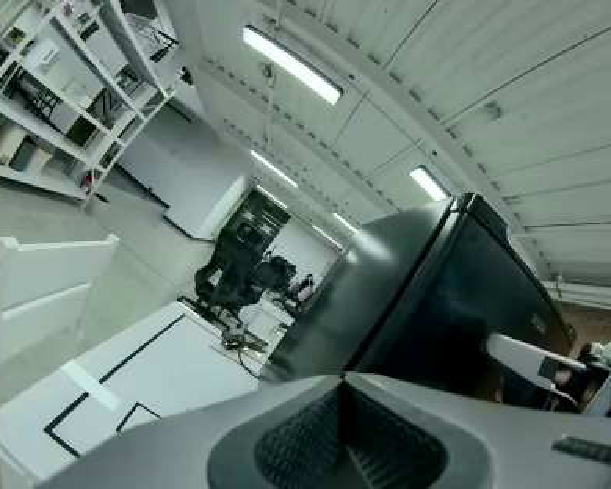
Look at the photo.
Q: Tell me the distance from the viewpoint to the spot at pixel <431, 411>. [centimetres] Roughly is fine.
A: 6 centimetres
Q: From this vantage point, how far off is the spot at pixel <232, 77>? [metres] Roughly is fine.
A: 3.33 metres
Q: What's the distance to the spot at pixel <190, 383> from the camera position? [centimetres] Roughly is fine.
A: 38 centimetres
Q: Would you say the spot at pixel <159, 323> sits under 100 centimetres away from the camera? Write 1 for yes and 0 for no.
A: 1
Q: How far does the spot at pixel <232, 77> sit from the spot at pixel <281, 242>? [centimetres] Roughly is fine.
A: 299 centimetres
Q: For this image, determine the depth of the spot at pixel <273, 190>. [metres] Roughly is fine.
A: 4.68 metres
